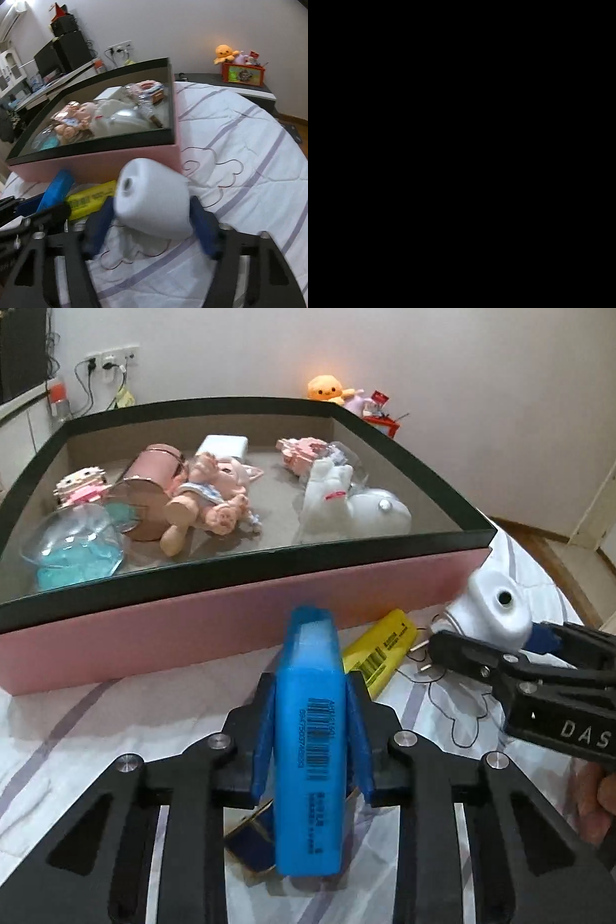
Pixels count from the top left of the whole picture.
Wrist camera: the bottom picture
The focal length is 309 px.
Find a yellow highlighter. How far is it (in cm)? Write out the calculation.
Position in the image: (381, 649)
Endpoints: (364, 632), (399, 666)
Apparent size = sqrt((399 - 364)^2 + (666 - 632)^2) = 49 px
Actual size ≈ 2.5 cm
Depth = focal length * actual size / apparent size = 309 * 2.5 / 49 = 15.8 cm
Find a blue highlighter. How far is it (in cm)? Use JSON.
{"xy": [310, 754], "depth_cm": 9.3}
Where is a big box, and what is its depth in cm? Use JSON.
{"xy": [225, 619], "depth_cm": 11.9}
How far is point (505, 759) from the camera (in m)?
0.062
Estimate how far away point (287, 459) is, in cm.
24.1
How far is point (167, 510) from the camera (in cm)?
14.2
